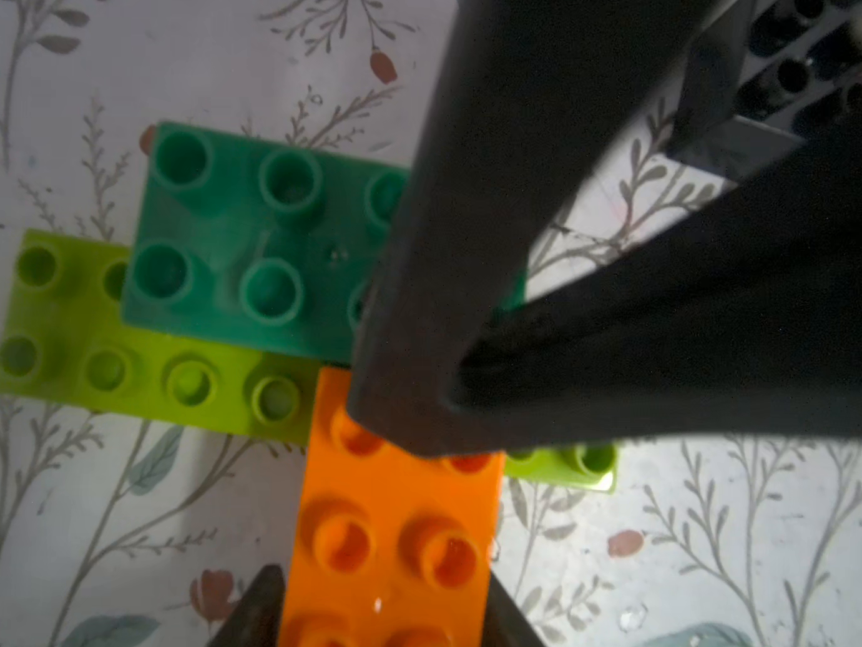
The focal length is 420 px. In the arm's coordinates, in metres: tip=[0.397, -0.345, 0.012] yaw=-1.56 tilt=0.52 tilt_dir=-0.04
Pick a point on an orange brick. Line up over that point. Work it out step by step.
Orange brick: at (396, 561)
Spot straight below the gripper: (382, 584)
Gap right in the image ≈ 0.001 m
Gap up in the image ≈ 0.015 m
Image right, in the arm's axes = (cos(yaw), sin(yaw)) = (cos(-1.56), sin(-1.56)) = (0.011, -1.000)
Image up, in the arm's axes = (-sin(yaw), cos(yaw)) = (1.000, 0.011)
Move = gap right * image right + gap up * image up = 0.001 * (0.011, -1.000) + 0.015 * (1.000, 0.011) = (0.015, -0.001) m
New position = tip + move = (0.397, -0.345) + (0.015, -0.001) = (0.412, -0.346) m
Distance to move = sqrt(0.015^2 + (-0.001)^2) = 0.015 m
Already lined up (within 0.02 m)? 0.015 < 0.02, so yes
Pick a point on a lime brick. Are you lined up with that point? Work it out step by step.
Lime brick: at (147, 373)
Spot straight below the gripper: (382, 584)
Gap right in the image ≈ -0.048 m
Gap up in the image ≈ 0.045 m
Image right, in the arm's axes = (cos(yaw), sin(yaw)) = (cos(-1.56), sin(-1.56)) = (0.011, -1.000)
Image up, in the arm's axes = (-sin(yaw), cos(yaw)) = (1.000, 0.011)
Move = gap right * image right + gap up * image up = -0.048 * (0.011, -1.000) + 0.045 * (1.000, 0.011) = (0.044, 0.048) m
New position = tip + move = (0.397, -0.345) + (0.044, 0.048) = (0.441, -0.297) m
Distance to move = sqrt(0.044^2 + 0.048^2) = 0.065 m
Lined up (within 0.02 m)? 0.065 >= 0.02, so no
